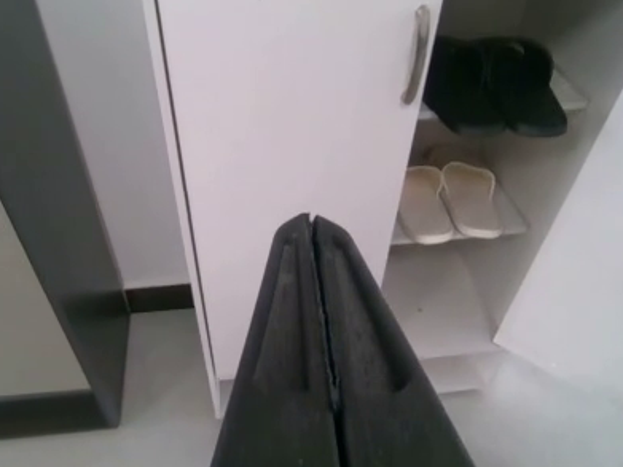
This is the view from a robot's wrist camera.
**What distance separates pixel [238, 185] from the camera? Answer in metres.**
0.575 m

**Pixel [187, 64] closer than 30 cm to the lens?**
no

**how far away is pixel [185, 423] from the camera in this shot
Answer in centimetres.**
92.0 cm

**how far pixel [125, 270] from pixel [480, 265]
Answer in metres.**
0.675 m

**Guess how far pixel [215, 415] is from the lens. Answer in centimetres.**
93.1 cm

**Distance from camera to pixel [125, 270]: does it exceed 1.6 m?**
no

